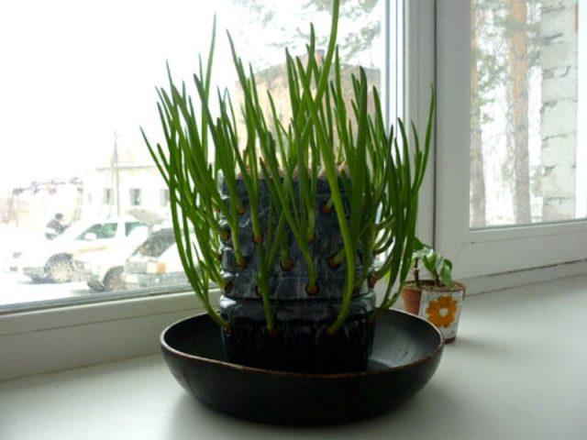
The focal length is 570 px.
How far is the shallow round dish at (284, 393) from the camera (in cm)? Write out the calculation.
Edges: (161, 352), (444, 347)
True size ≈ 20.8 cm
Apparent size = √((444 - 161)² + (352 - 347)²) = 283 px
Depth = focal length · true size / apparent size = 570 · 20.8 / 283 = 41.9 cm
